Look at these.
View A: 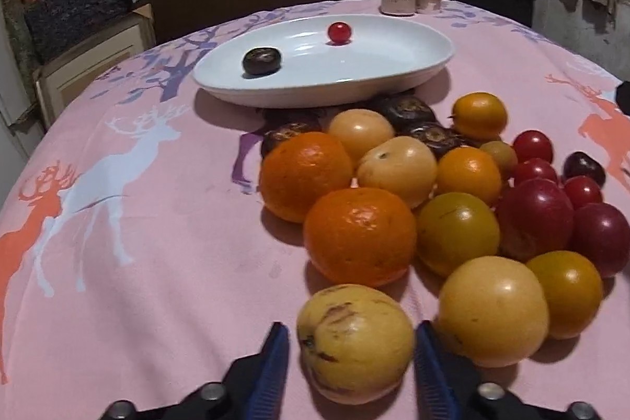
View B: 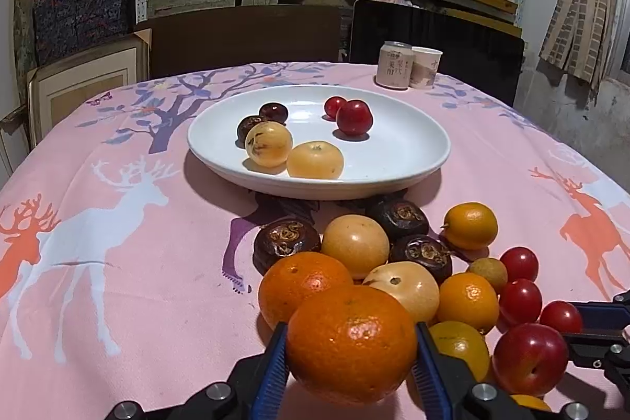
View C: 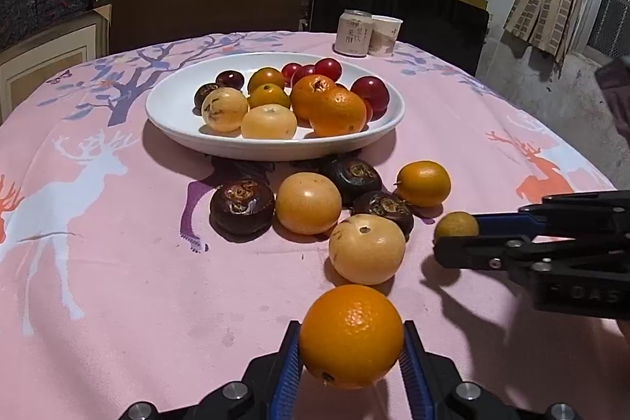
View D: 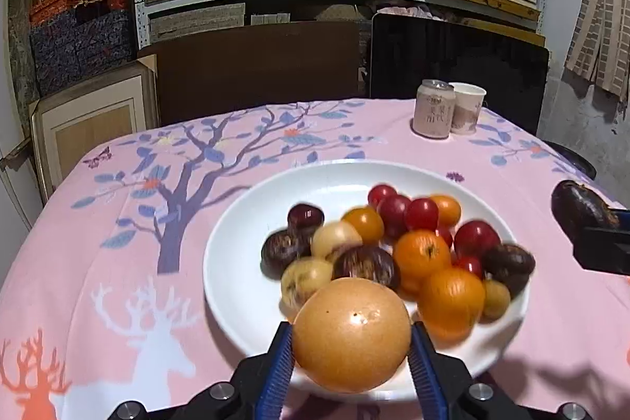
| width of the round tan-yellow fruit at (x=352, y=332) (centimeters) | 4.1 |
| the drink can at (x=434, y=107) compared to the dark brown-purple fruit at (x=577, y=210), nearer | dark brown-purple fruit |
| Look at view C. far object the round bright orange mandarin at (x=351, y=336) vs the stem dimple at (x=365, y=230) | stem dimple |
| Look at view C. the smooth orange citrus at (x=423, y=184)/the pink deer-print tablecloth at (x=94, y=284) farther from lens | smooth orange citrus |
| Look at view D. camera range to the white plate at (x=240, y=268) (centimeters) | 24.6 |
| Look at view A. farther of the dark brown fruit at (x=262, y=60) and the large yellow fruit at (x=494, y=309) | dark brown fruit |
